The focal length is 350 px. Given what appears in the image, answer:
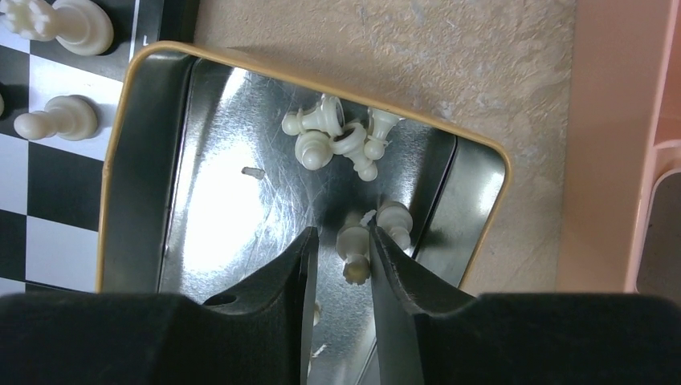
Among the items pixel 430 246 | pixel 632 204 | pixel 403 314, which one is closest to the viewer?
pixel 403 314

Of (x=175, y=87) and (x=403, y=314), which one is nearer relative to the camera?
(x=403, y=314)

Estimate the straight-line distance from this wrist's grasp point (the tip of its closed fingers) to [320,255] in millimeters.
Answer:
24

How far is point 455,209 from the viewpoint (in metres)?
0.143

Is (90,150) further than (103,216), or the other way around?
(90,150)

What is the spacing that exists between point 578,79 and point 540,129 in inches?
0.94

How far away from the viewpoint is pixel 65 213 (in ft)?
0.456

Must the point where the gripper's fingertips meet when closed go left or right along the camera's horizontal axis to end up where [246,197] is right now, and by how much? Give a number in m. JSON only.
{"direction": "left", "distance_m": 0.043}

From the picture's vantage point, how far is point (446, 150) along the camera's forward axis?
0.495 ft

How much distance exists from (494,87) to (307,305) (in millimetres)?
116

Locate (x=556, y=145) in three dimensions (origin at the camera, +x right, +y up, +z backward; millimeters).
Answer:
(96, 24, -158)

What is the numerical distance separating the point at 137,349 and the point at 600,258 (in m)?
0.172

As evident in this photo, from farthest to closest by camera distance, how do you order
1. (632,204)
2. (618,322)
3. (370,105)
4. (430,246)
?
(430,246) → (632,204) → (370,105) → (618,322)

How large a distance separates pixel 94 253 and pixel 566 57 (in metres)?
0.215

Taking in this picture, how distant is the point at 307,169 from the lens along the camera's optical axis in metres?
0.152

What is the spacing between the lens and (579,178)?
0.501 ft

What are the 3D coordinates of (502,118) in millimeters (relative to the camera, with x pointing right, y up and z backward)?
(68, 35, -152)

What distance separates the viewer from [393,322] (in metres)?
0.077

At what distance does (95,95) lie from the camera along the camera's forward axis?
0.124 m

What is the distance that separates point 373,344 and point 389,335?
11.0 cm

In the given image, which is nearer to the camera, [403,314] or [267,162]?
[403,314]

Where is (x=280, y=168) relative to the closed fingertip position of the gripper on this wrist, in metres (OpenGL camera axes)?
(-0.027, 0.028, -0.001)

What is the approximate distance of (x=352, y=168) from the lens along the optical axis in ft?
0.499

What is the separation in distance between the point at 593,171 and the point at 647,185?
0.024m

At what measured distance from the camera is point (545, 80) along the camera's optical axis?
0.147 meters

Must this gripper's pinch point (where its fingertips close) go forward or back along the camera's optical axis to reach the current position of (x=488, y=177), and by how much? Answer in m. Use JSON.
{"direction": "back", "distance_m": 0.032}

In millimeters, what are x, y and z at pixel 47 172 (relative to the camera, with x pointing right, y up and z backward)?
(-115, 10, -133)
